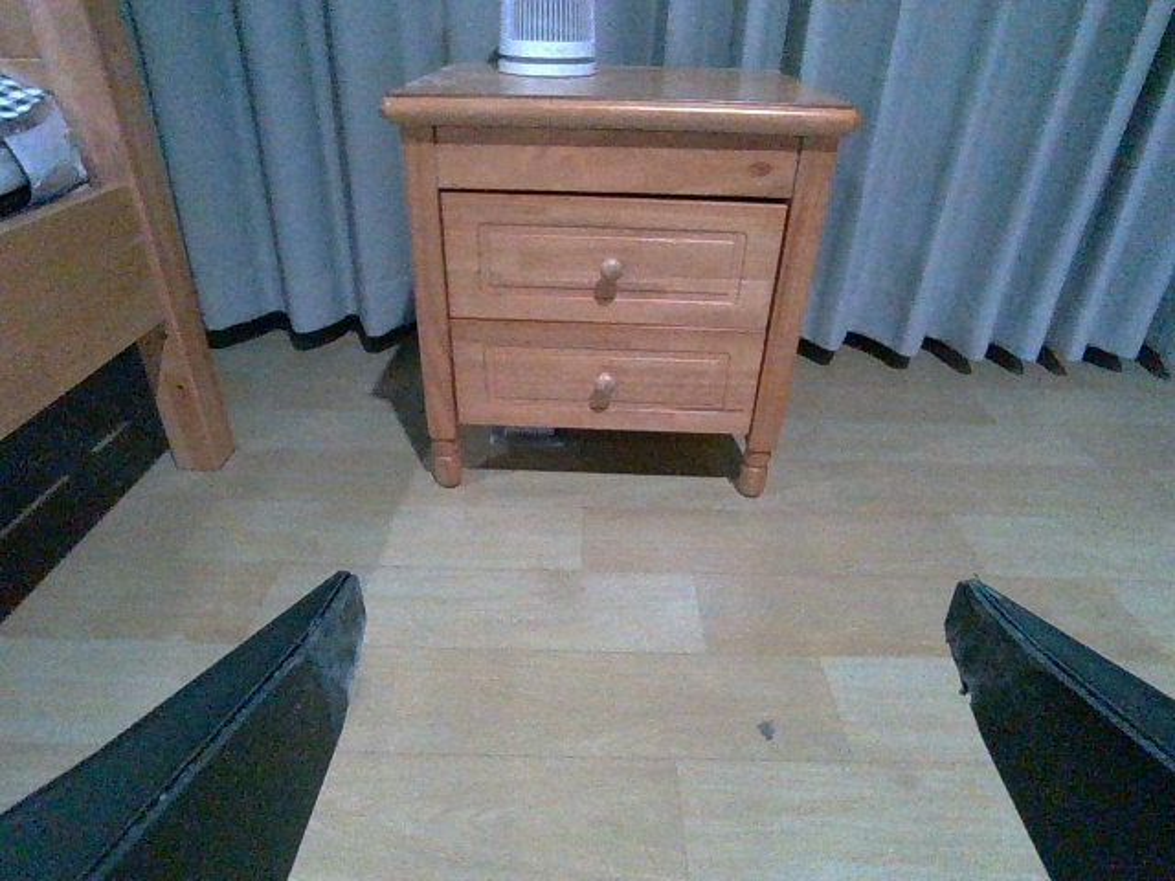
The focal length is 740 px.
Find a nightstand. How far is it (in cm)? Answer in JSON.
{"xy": [617, 221], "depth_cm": 79.1}
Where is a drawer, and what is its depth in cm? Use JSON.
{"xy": [537, 257], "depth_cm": 81.3}
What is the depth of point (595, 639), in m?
0.77
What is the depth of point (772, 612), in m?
0.81
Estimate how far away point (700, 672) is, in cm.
73.6
